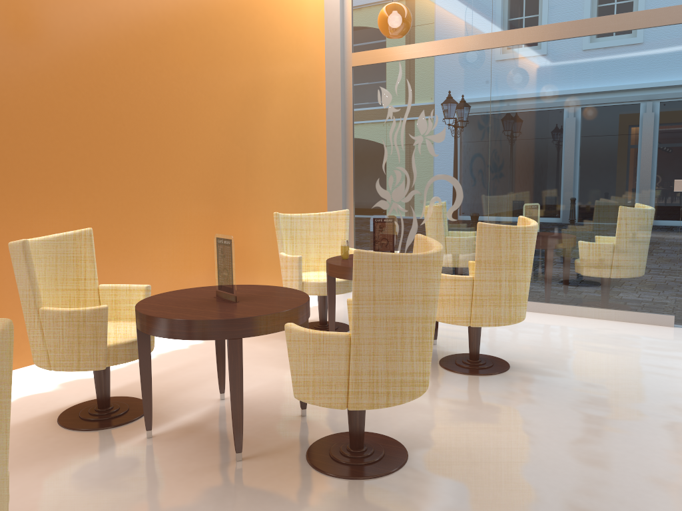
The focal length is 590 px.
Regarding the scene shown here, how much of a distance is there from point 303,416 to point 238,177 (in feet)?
9.27

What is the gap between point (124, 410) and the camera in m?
3.30

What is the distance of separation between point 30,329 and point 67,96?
5.86 ft

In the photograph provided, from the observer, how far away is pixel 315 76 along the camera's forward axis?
6355mm

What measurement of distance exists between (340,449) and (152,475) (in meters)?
0.85

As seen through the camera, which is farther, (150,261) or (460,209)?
(460,209)

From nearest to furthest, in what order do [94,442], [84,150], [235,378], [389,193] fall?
[235,378] → [94,442] → [84,150] → [389,193]

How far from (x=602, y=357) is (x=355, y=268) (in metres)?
2.75

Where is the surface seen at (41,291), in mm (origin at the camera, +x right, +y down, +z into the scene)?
(-1649, 196, 3253)

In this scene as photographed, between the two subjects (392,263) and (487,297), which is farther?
(487,297)

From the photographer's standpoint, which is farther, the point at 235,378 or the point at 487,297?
the point at 487,297

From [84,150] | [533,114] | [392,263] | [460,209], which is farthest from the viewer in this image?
[460,209]

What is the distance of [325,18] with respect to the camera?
6430 millimetres

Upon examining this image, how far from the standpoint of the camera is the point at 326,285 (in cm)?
479

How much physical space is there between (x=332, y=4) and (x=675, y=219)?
4017 millimetres

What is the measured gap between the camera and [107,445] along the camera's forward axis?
290 cm

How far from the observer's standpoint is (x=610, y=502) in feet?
7.68

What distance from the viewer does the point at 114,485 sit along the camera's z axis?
2.52m

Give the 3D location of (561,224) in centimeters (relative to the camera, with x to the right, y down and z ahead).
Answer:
(203, -29, 544)

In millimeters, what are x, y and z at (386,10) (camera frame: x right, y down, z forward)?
(383, -2056, 4960)

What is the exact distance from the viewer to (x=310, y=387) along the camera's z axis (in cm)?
245

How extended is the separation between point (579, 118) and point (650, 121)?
0.56 m

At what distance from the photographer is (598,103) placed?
5.15m
